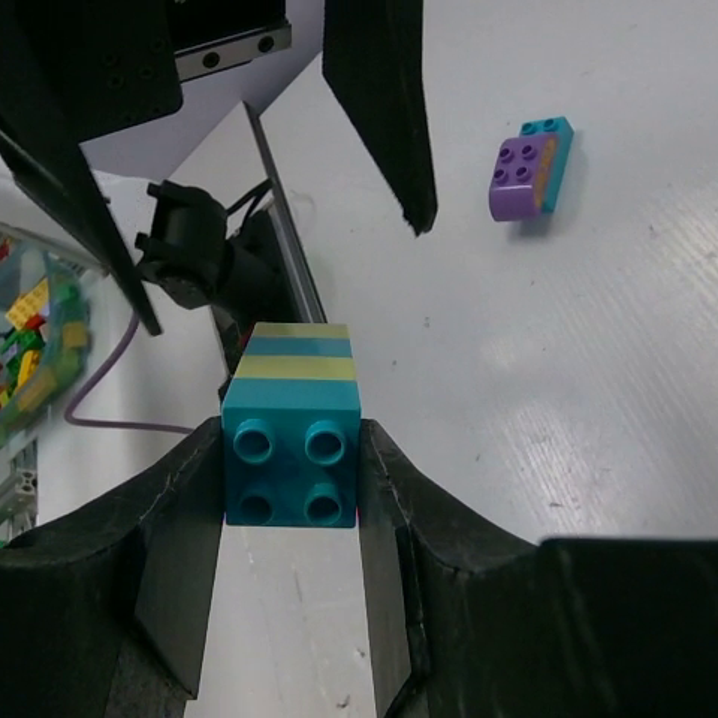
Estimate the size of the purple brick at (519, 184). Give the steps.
Actual size ≈ 5.7 cm
Opposite edges: (510, 221), (531, 136)
Size in pixels = √((531 - 510)² + (221 - 136)²) = 88 px
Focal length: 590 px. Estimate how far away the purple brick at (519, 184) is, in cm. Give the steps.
Depth = focal length · actual size / size in pixels = 590 · 5.7 / 88 = 38.2 cm
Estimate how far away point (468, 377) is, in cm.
41.1
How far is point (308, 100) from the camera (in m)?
0.65
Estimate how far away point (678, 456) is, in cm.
31.1
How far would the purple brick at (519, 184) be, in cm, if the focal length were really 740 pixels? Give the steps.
Depth = focal length · actual size / size in pixels = 740 · 5.7 / 88 = 47.9 cm
